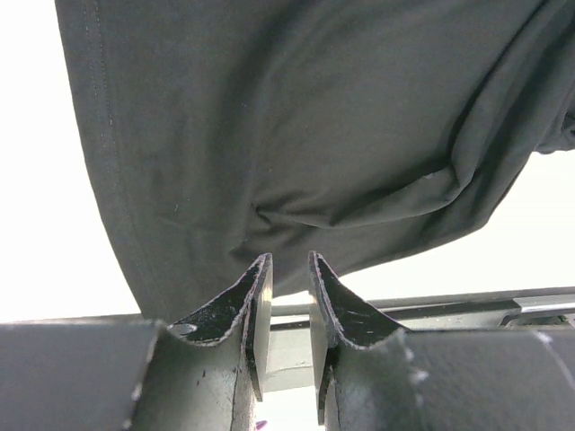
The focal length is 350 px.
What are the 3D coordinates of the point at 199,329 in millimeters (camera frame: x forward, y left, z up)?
(72, 19, -23)

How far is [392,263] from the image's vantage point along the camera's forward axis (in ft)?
1.26

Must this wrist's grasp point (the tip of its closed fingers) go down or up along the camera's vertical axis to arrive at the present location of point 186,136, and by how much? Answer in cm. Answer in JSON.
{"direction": "up", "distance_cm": 7.6}

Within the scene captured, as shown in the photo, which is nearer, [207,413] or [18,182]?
[207,413]

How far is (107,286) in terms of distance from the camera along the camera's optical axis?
303mm

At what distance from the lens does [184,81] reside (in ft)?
0.76

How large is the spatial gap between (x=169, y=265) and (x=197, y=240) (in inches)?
1.39

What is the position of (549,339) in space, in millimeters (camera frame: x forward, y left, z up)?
(33, -24, -12)

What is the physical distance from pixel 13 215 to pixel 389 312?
1.275 ft

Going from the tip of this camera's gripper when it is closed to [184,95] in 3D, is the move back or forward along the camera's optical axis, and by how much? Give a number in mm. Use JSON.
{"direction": "forward", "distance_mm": 86}

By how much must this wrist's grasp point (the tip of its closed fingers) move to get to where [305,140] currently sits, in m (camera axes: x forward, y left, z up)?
(0.126, -0.011, 0.078)

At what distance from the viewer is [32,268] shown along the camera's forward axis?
275 millimetres

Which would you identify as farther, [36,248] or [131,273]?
[131,273]

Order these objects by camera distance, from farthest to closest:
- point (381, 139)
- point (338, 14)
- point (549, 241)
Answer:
point (549, 241) > point (381, 139) > point (338, 14)

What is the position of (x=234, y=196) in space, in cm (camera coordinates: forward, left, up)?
(28.7, 4.7, 1.7)

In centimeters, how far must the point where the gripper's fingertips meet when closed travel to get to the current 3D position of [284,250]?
18.3

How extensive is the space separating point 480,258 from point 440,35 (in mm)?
273

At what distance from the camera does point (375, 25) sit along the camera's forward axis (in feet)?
0.80

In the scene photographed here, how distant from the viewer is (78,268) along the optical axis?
286 millimetres

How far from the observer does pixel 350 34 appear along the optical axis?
242 millimetres

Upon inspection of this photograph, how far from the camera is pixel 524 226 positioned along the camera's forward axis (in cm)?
41.3

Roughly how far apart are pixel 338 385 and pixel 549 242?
488 millimetres

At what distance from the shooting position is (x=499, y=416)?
2.9 cm

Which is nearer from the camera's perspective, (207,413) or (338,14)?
(207,413)

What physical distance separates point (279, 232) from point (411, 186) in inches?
4.99

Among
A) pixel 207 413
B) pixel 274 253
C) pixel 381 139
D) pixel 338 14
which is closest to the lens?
pixel 207 413

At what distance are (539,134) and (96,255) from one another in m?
0.41
